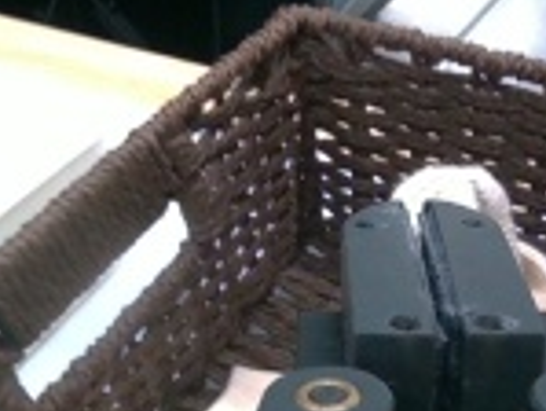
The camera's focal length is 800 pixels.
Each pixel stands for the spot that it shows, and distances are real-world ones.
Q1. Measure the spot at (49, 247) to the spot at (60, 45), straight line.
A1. 42.4 centimetres

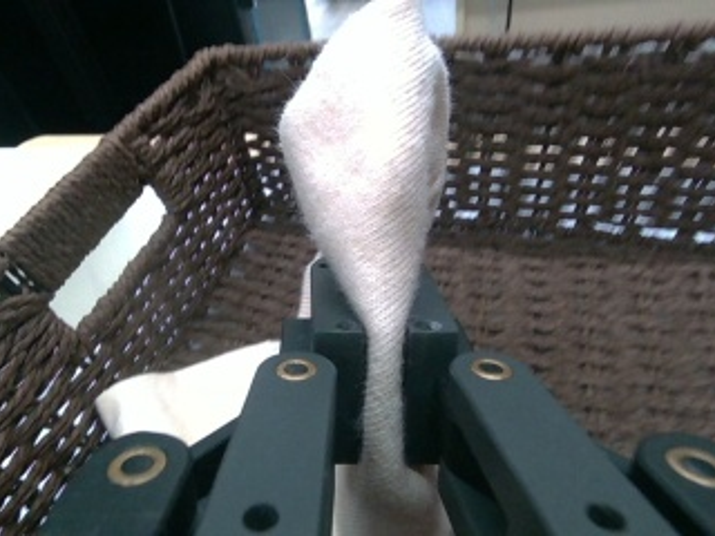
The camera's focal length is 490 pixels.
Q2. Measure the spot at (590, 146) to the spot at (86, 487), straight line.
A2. 26.4 centimetres

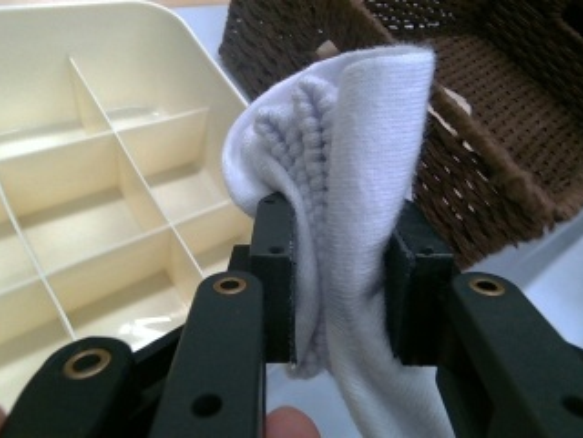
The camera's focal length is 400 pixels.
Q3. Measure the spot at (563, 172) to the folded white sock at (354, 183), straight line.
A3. 42.3 centimetres

